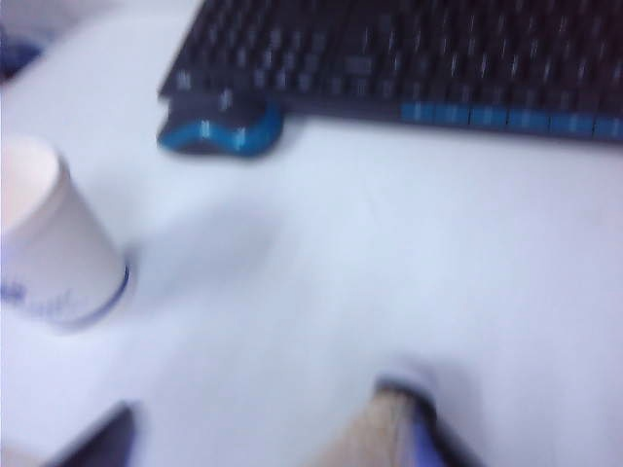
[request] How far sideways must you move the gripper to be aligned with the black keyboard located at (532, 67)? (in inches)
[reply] Right 5.5 in.
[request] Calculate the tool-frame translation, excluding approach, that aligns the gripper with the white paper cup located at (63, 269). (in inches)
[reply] Left 4.3 in, down 1.5 in.
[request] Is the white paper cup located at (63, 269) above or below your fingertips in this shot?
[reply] Above.
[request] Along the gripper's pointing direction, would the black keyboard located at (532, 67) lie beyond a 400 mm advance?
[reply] No.
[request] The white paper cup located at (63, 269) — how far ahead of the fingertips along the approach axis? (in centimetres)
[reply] 9.9 cm.
